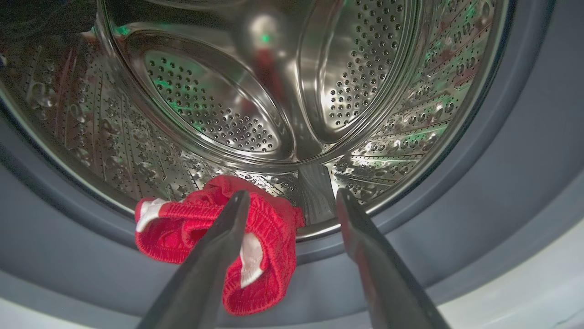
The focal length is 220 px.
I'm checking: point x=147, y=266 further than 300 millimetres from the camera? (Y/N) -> N
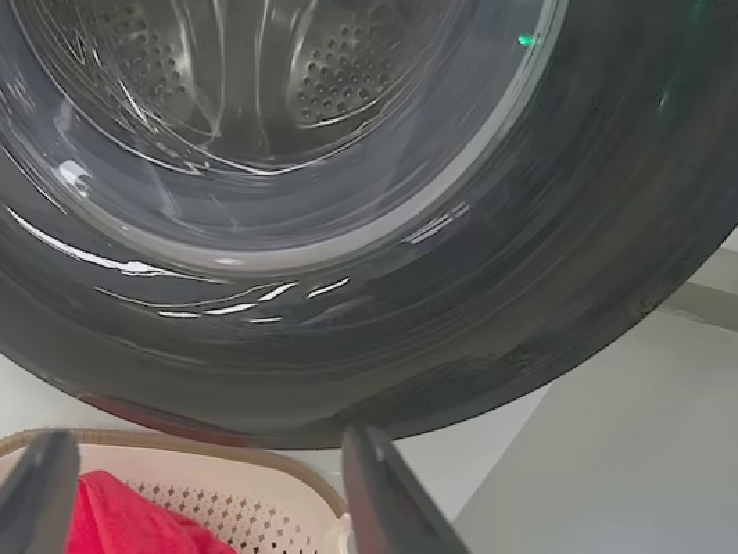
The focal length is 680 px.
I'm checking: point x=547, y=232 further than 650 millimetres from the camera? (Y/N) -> N
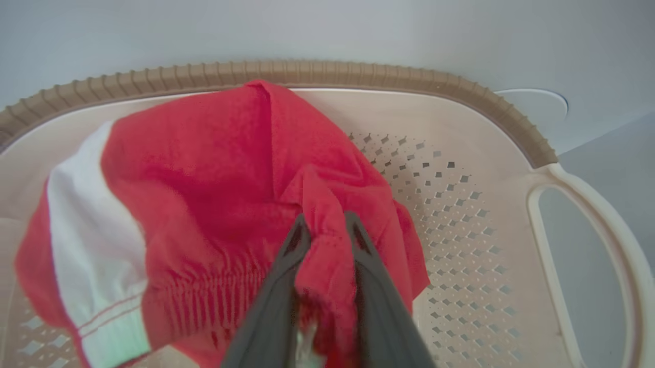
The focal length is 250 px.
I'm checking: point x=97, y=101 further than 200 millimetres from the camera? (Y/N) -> N
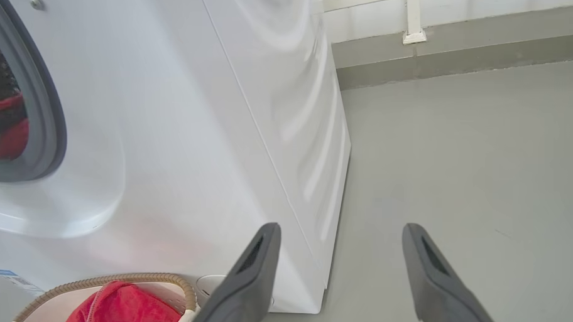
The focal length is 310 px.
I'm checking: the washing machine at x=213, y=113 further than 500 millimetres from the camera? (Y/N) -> N
